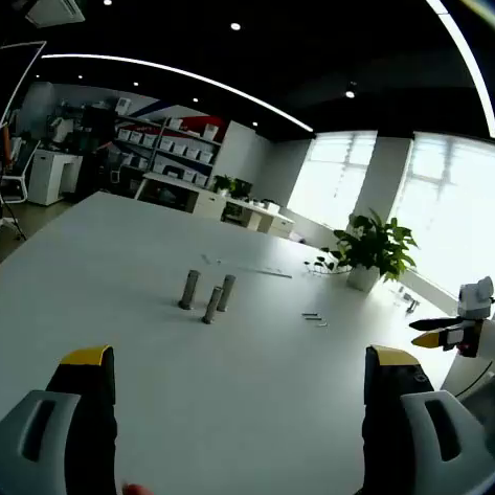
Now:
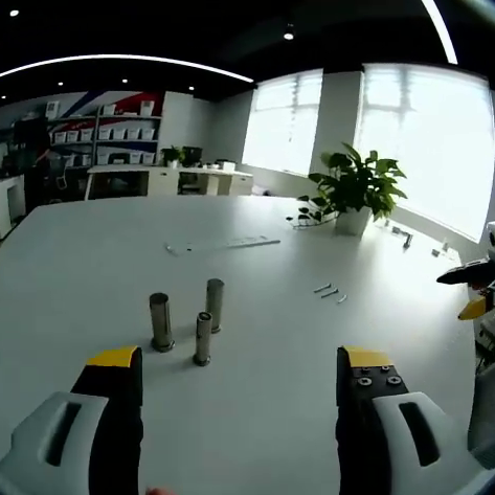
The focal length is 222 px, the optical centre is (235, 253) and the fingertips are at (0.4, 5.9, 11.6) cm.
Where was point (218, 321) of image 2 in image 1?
[224, 305]
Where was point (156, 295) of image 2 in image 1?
[193, 271]
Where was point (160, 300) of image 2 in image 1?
[194, 275]
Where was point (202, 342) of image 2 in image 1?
[211, 308]
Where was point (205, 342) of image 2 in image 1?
[212, 310]
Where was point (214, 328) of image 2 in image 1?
[220, 306]
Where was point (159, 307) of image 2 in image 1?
[192, 279]
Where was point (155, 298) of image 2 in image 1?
[192, 273]
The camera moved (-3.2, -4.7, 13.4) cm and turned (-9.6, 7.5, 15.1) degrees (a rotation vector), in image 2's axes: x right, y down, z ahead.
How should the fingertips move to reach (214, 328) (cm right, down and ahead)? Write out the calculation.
In image 1: (220, 306)
Lens distortion: small
Corrected for the turn = (220, 306) rotated by (9.6, -7.5, -15.1) degrees = (201, 274)
Shift in y = 274 - 328 = -54 px
Pixels from centre = 274 - 253 = 21 px
Depth = (focal length · move down - pixels from centre · move ahead) / shift = (222 · (-4.7) - 21 · 13.4) / (-54) = (-1043.4 - 281.4) / (-54) = -1324.8 / (-54) = 24.5 cm
Right of the camera ≈ -2.4 cm
Down from the camera ≈ 8.5 cm
From the fingertips = (right, down, depth) - fingertips = (-2.4, 8.5, 24.5) - (0.4, 5.9, 11.6) = (-2.8, 2.6, 12.9) cm
Would closing now pinch that exact spot? no
